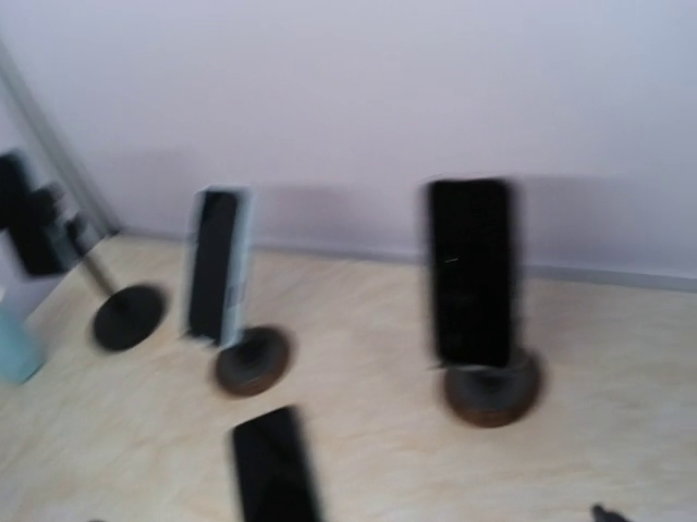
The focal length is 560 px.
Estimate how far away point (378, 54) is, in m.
0.493
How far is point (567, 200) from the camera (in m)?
0.507
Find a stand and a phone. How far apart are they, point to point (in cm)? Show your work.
Stand: pixel (253, 364), depth ≈ 56.7 cm
Phone: pixel (274, 477), depth ≈ 46.1 cm
Offset across the image ≈ 8.7 cm
Depth offset = 56.7 − 46.1 = 10.6 cm
Straight-line distance = √(offset across the image² + depth offset²) = √(8.7² + 10.6²) = 13.7 cm
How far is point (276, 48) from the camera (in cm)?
53.6
